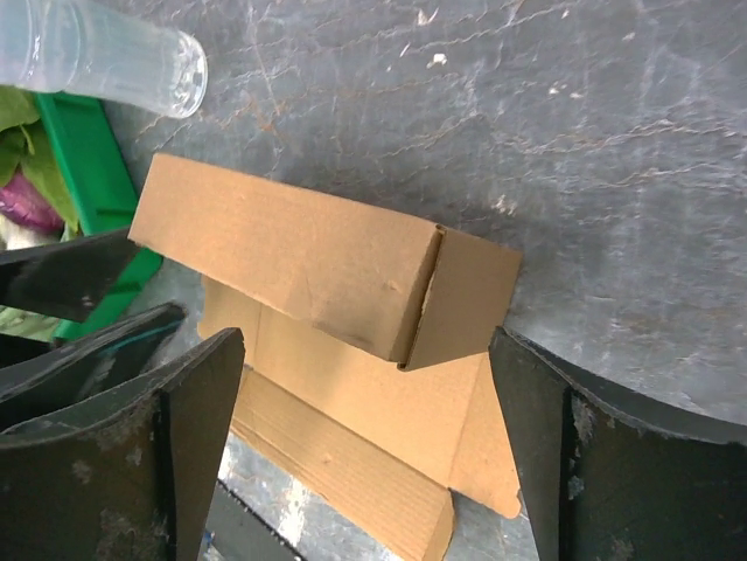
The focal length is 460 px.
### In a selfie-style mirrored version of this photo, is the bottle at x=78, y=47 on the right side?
yes

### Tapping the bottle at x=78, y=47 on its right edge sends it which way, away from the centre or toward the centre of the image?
away from the centre

